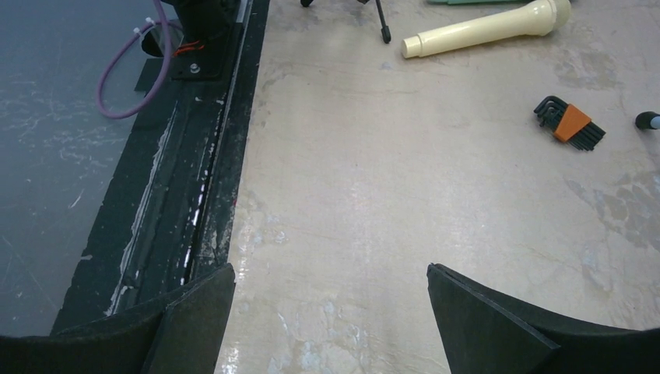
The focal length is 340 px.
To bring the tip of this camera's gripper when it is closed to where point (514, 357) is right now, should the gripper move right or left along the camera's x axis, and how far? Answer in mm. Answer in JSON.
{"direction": "right", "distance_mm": 43}

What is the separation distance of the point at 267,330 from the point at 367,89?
316 millimetres

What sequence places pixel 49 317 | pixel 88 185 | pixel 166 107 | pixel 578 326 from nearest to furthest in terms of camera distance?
pixel 578 326, pixel 49 317, pixel 88 185, pixel 166 107

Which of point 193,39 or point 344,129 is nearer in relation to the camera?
point 344,129

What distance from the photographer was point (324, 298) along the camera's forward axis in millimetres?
319

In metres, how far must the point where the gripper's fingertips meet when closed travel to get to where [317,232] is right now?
0.206

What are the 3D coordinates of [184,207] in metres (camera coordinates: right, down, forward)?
(-0.166, 0.018, 0.370)

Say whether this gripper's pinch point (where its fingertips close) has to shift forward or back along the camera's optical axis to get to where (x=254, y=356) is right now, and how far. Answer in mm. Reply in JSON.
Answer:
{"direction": "forward", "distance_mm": 150}

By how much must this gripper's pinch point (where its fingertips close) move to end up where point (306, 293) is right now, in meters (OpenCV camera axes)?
(-0.026, 0.061, 0.175)

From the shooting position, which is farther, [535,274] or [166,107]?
[166,107]

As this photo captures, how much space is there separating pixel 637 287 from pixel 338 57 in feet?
1.412

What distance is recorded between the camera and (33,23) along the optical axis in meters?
0.543

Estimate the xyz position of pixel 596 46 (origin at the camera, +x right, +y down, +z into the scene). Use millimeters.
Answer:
(367, -203, 469)

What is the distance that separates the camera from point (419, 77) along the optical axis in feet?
1.492

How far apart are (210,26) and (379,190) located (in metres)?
0.337

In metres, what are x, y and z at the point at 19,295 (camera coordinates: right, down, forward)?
(-0.308, 0.102, 0.325)

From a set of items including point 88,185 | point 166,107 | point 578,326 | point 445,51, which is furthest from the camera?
point 445,51

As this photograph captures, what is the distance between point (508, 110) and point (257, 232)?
13.30 inches

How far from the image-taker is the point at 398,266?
13.00 inches

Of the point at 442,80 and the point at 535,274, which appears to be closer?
the point at 535,274

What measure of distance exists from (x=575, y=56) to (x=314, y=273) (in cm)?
46.1

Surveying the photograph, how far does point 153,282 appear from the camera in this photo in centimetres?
32.9

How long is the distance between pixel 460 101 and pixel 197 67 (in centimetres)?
36.0

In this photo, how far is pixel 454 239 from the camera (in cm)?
34.0

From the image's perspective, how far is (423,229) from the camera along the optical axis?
348mm

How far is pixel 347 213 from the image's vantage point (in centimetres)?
36.1

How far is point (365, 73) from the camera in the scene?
46.4 cm
